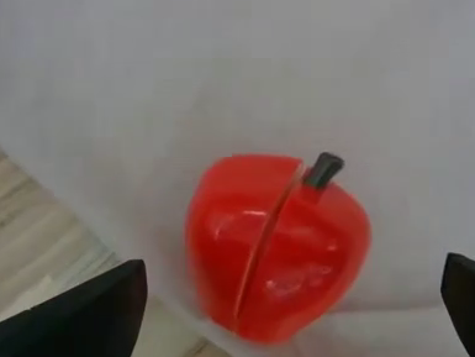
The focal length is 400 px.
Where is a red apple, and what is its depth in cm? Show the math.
Location: (276, 247)
Endpoints: (193, 200), (342, 296)
Apparent size = sqrt((342 - 193)^2 + (296 - 200)^2) = 177 px
Physical size: about 5.7 cm
Depth = focal length * physical size / apparent size = 400 * 5.7 / 177 = 12.9 cm
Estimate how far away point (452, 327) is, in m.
0.17
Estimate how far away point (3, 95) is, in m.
0.15
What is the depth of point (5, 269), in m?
0.16
